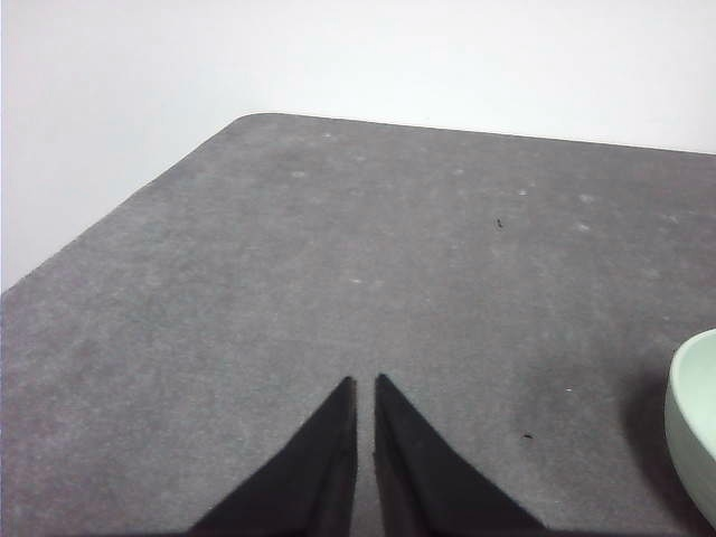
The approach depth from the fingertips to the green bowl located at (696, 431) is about 6 centimetres.
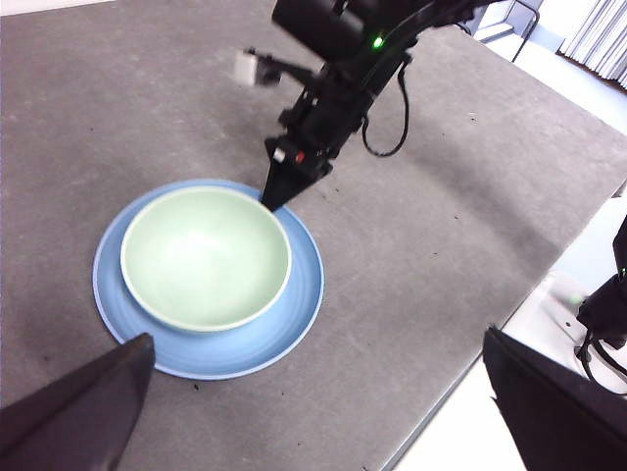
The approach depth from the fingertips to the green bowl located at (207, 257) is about 31 centimetres.
